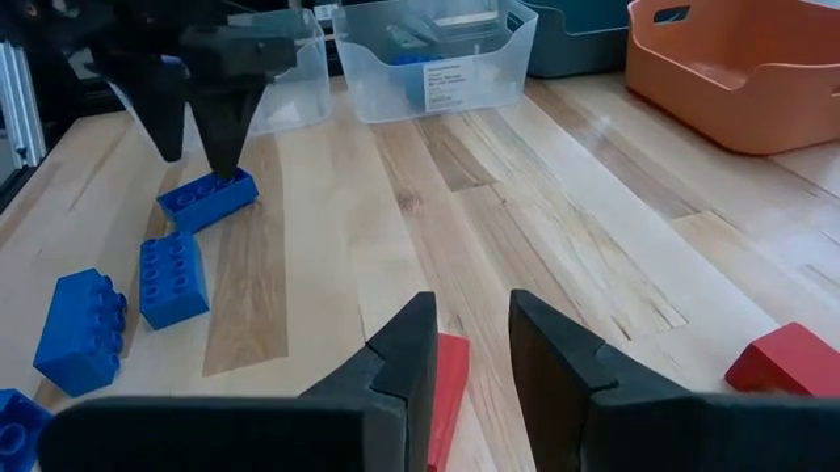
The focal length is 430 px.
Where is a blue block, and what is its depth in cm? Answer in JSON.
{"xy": [80, 346], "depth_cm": 21.0}
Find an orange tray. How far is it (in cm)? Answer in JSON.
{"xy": [736, 66], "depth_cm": 46.1}
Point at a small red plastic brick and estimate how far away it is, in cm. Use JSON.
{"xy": [789, 362], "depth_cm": 18.3}
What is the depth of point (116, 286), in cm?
28.4
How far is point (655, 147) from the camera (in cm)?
37.2
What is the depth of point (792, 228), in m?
0.286
